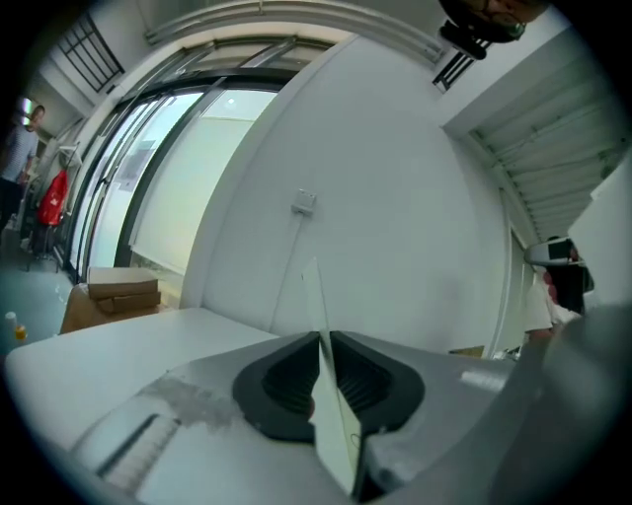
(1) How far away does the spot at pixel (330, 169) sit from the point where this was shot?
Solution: 60.5 cm
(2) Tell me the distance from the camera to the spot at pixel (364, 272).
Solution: 59.8 cm
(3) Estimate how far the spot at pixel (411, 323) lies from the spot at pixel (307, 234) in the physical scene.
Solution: 64.2 cm
